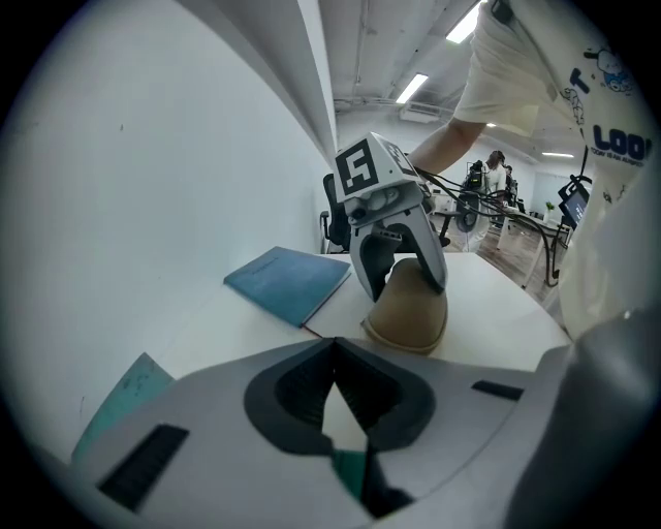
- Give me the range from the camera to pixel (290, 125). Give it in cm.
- 59.4 centimeters.
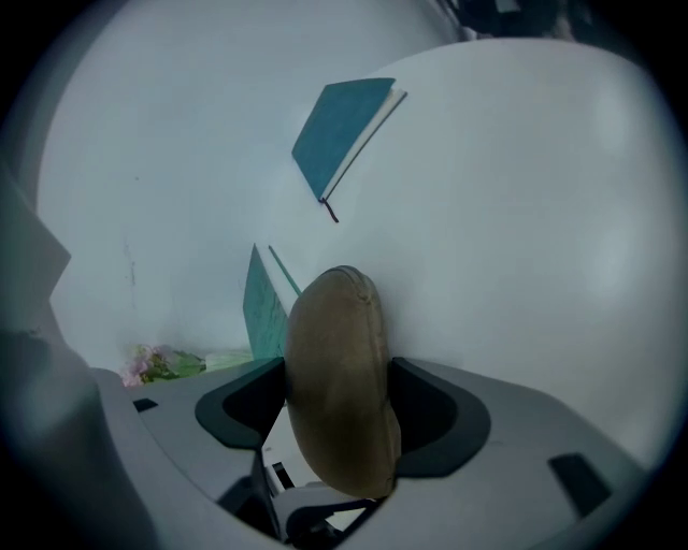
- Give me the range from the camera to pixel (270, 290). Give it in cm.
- 19.8 centimeters.
